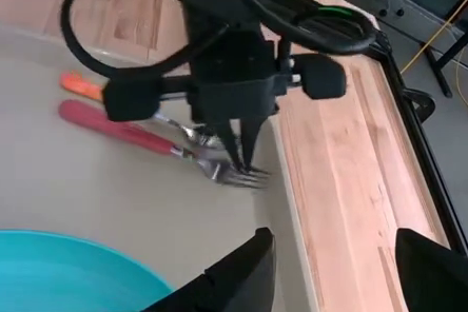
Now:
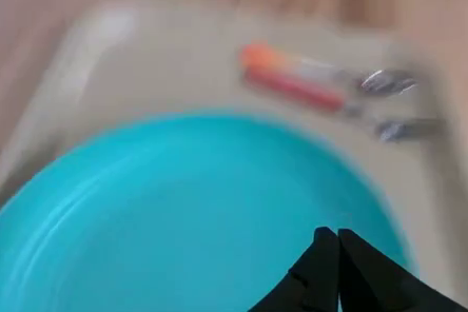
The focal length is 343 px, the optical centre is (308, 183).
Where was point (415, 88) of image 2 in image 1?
hidden
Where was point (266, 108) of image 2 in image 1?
[82, 150]
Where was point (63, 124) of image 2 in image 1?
out of view
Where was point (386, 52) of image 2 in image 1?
hidden
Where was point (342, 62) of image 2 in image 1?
[173, 104]
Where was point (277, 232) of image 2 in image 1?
[87, 291]
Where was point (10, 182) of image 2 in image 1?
out of view
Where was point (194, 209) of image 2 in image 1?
out of view
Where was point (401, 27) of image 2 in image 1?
hidden
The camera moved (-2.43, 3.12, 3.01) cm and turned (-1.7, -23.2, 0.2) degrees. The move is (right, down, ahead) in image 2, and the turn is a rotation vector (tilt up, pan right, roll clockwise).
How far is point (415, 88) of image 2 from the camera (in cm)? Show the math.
Same point in image 1: hidden, so can't triangulate
Depth: about 35.9 cm
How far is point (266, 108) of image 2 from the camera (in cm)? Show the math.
Same point in image 1: (82, 150)
Lens distortion: small
Without the rotation = (82, 150) rotated by (1.7, 23.2, -0.2) degrees = (246, 146)
Parallax in y = 146 - 108 = 38 px
Pixels from centre = 146 - 183 = -37 px
Depth = (focal length * move down - pixels from centre * move ahead) / parallax = (343 * 3.12 - (-37) * 3.01) / 38 = (1070.16 - (-111.37)) / 38 = 1181.53 / 38 = 31.1 cm
